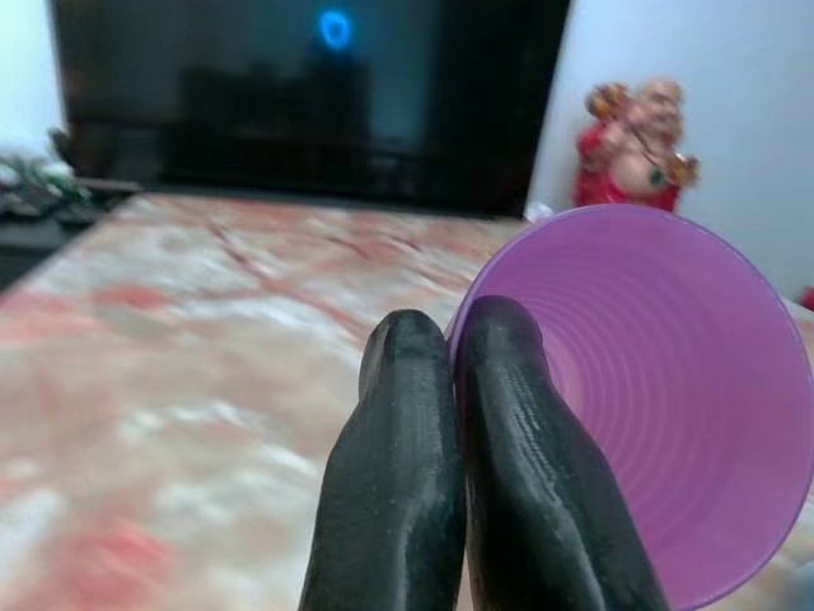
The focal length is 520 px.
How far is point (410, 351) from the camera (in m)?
0.081
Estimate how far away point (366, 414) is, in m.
0.069
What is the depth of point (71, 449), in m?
0.278
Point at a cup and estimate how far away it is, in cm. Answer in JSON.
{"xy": [662, 395], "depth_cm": 13.1}
